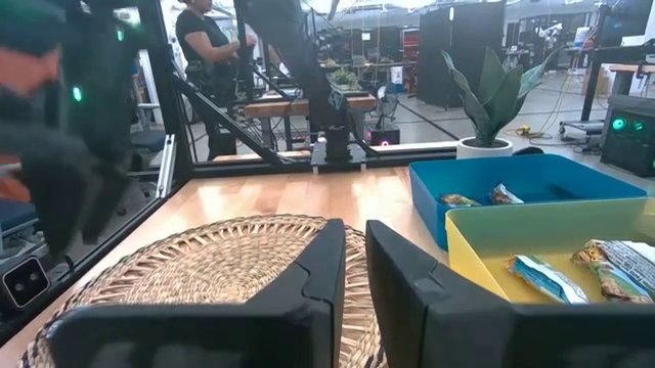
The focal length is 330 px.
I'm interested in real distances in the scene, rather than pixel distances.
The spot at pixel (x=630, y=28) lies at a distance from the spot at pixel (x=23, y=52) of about four hundred eighty-eight centimetres.
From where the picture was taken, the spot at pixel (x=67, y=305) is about thirty-seven centimetres away.
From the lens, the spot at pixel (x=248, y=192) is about sixty-eight centimetres away.
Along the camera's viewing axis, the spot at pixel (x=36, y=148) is twenty-three centimetres out.
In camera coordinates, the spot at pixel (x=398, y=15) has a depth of four hundred fifty-six centimetres.
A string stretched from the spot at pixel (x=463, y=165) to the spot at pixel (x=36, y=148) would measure fifty-five centimetres.
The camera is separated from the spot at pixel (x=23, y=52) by twenty-four centimetres.
